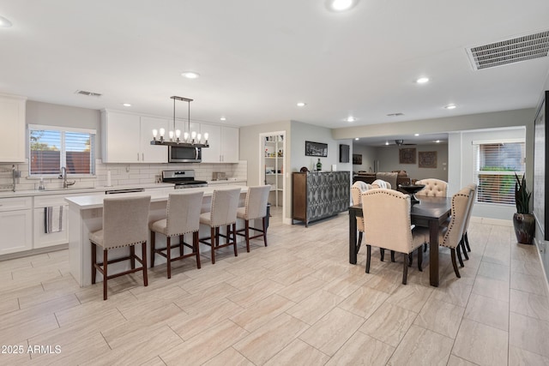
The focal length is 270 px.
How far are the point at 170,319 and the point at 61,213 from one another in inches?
123

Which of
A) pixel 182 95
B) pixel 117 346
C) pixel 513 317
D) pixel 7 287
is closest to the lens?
pixel 117 346

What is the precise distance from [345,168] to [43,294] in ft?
23.6

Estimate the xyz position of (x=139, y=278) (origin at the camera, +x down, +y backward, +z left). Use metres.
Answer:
(1.10, -3.14, 1.56)

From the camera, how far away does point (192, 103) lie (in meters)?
4.51

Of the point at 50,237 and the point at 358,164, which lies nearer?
the point at 50,237

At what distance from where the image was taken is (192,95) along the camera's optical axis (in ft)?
13.1

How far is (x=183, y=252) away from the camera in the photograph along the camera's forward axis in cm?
369

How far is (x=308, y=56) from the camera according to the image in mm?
2564

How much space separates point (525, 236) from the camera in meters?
4.42

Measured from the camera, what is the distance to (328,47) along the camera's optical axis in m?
2.38

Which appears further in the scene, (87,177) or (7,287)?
(87,177)

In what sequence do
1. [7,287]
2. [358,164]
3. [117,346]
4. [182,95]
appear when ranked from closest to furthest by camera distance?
[117,346] < [7,287] < [182,95] < [358,164]

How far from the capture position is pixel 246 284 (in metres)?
3.01

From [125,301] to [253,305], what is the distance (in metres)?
1.23

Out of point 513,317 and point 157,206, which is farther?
point 157,206

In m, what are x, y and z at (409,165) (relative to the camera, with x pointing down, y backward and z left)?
(-0.83, -12.59, -6.25)

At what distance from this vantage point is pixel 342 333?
6.99 ft

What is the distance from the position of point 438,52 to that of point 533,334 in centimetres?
244

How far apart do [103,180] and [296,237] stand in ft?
12.4

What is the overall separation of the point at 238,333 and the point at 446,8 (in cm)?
274

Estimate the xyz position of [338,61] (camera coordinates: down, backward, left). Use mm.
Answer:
(-1201, -2682, -630)

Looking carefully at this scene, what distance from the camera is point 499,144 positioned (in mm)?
5855
